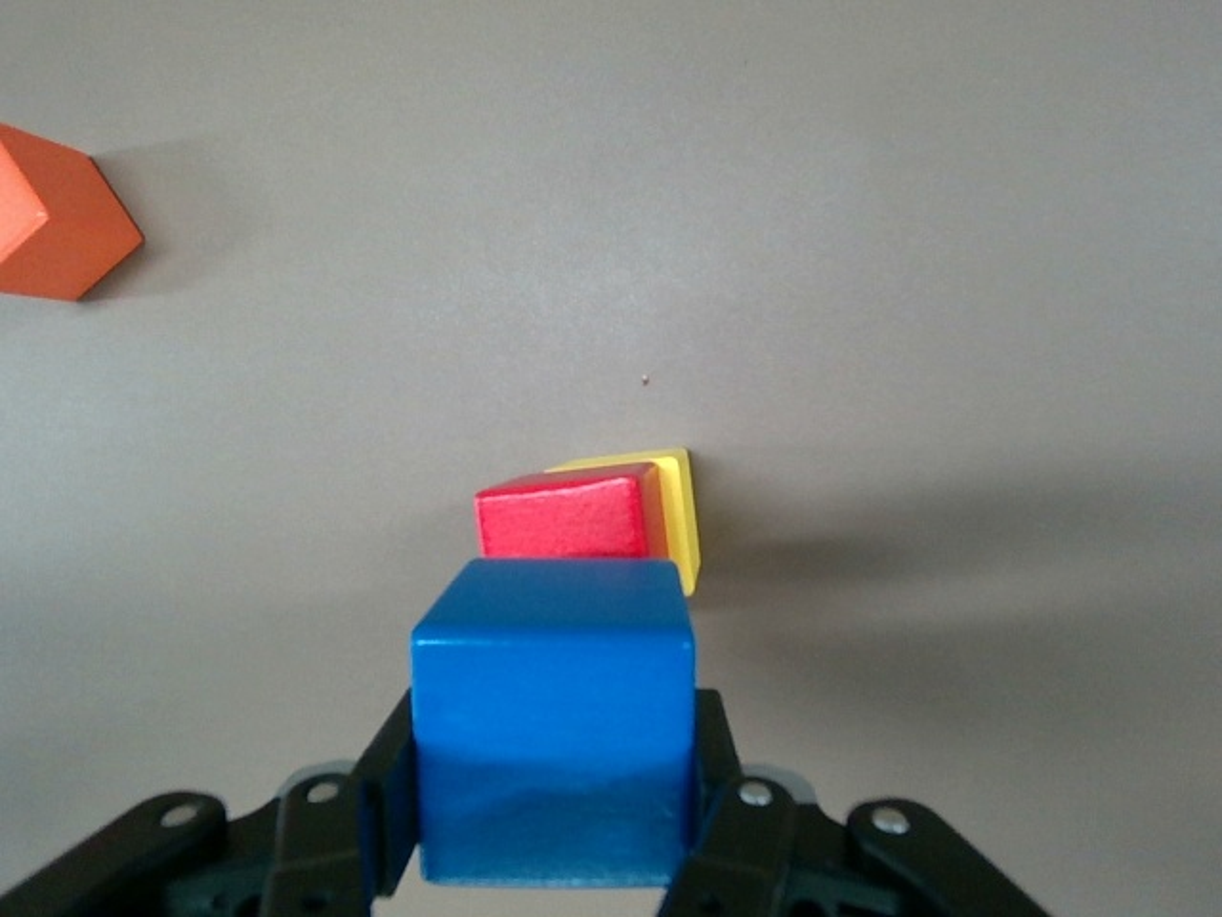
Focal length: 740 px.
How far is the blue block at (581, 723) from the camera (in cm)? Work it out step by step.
True size ≈ 5.0 cm
Edge pixels: (415, 723), (694, 723)
Size in pixels = 694 - 415 = 279 px
Distance from the camera = focal length × true size / size in pixels = 740 × 5.0 / 279 = 13.3 cm
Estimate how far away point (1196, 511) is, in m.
0.268
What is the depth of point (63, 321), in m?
0.346
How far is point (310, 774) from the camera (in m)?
0.118
